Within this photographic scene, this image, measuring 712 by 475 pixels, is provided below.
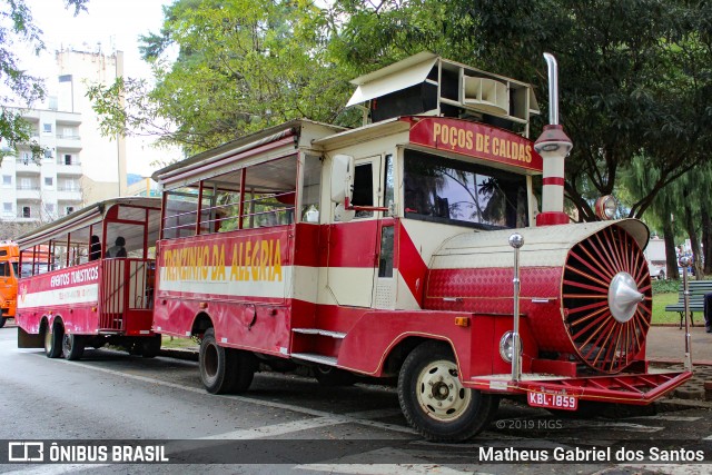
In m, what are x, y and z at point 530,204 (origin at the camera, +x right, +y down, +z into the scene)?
(2.01, -0.39, 7.66)

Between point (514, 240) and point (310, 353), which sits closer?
point (514, 240)

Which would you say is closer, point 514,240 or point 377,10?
point 514,240

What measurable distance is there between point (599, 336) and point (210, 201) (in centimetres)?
628

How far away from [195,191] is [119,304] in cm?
389

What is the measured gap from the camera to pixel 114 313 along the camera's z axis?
42.5 feet

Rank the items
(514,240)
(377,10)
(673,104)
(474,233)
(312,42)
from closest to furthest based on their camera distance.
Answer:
(514,240)
(474,233)
(673,104)
(377,10)
(312,42)

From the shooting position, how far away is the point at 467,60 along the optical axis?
1002 cm

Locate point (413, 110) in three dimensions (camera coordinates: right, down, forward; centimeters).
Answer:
(65, -145, 755)

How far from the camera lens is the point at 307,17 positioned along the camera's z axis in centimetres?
1263

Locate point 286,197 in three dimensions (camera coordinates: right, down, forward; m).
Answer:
(-0.85, -0.49, 8.07)

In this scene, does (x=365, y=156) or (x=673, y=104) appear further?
(x=673, y=104)

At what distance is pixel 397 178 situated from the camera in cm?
674

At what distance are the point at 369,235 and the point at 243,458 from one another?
2592 millimetres

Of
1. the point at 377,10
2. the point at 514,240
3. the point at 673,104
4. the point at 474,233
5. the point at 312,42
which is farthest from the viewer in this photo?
the point at 312,42

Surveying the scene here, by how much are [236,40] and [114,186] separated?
2237 inches

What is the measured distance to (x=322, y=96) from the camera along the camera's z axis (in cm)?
1333

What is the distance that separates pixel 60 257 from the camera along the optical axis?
643 inches

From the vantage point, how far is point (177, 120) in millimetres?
14766

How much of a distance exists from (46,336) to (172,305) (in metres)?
7.44

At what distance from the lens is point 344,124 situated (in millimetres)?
12328

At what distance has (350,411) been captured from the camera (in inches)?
307

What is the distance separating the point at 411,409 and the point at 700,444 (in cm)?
248
